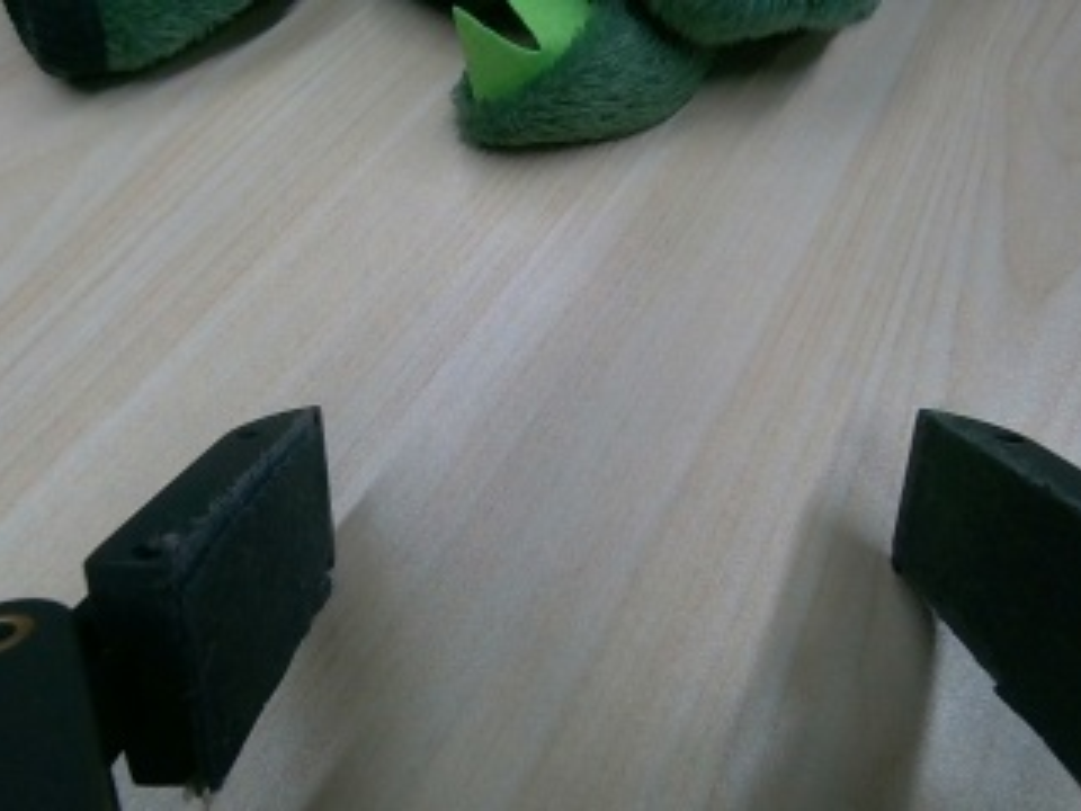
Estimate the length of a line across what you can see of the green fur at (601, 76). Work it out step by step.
Actual span ≈ 4.0 cm
Edge pixels: (481, 143), (668, 40)
Apparent span = √((668 - 481)² + (143 - 40)²) = 213 px
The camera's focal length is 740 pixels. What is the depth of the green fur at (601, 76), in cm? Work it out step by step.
Distance from the camera = focal length × actual span / apparent span = 740 × 4.0 / 213 = 13.9 cm
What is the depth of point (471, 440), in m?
0.112
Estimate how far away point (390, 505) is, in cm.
10.7
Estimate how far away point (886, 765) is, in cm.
9.1
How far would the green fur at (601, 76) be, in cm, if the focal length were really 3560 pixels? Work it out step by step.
Distance from the camera = focal length × actual span / apparent span = 3560 × 4.0 / 213 = 66.9 cm
